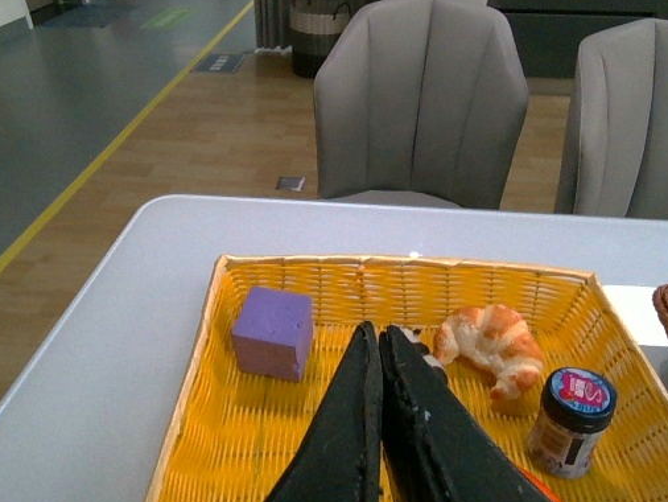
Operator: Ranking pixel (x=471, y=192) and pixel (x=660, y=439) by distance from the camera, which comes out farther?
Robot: pixel (x=471, y=192)
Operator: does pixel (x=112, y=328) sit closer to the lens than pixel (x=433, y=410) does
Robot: No.
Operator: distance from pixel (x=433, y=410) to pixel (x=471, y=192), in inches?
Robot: 45.4
